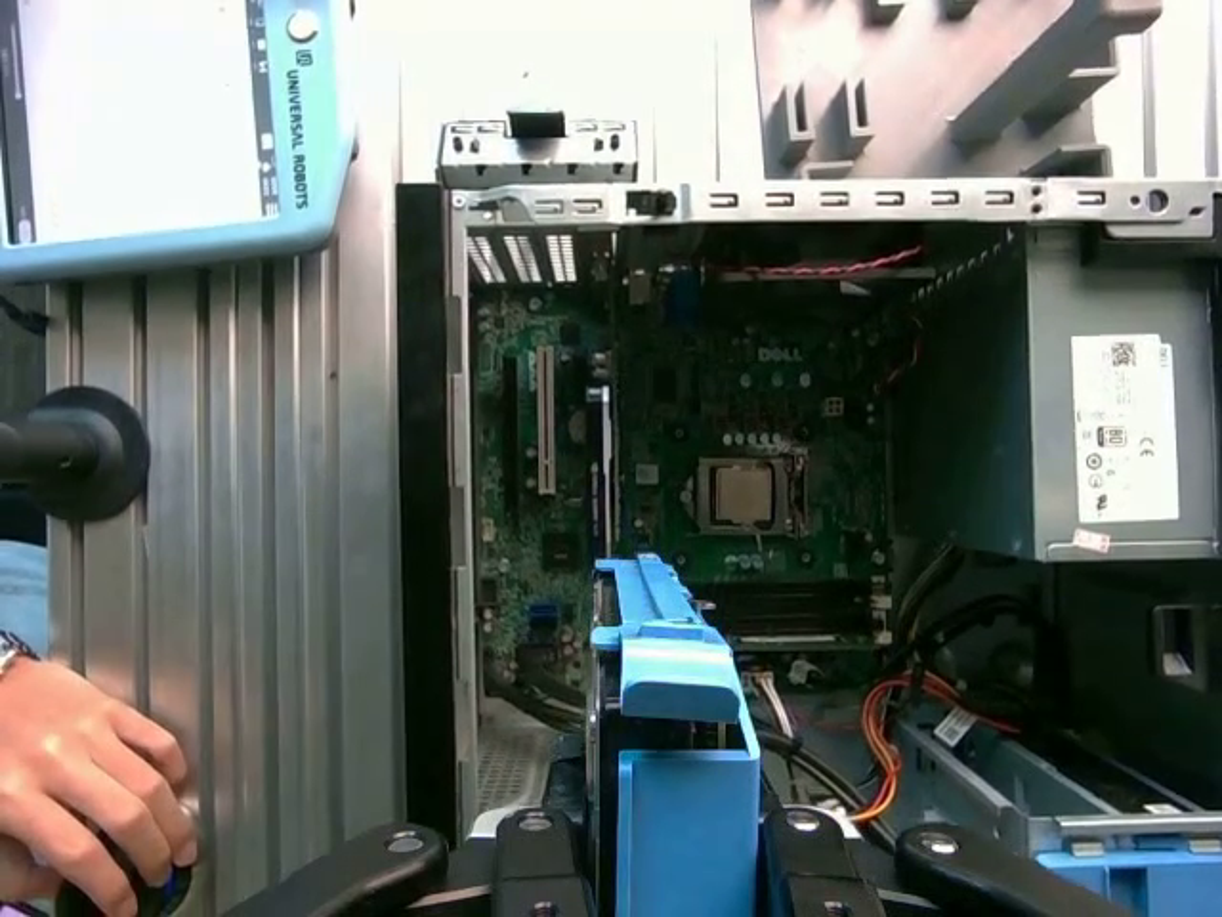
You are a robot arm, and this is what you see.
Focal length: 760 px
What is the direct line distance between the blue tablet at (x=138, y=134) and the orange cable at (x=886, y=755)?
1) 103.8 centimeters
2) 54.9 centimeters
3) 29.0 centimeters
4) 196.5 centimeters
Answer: 2) 54.9 centimeters
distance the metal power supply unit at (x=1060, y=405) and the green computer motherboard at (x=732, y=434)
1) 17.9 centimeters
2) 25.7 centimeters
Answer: 1) 17.9 centimeters
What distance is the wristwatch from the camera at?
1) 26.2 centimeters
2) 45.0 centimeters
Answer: 2) 45.0 centimeters
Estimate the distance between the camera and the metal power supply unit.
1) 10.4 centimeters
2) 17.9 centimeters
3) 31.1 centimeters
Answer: 3) 31.1 centimeters
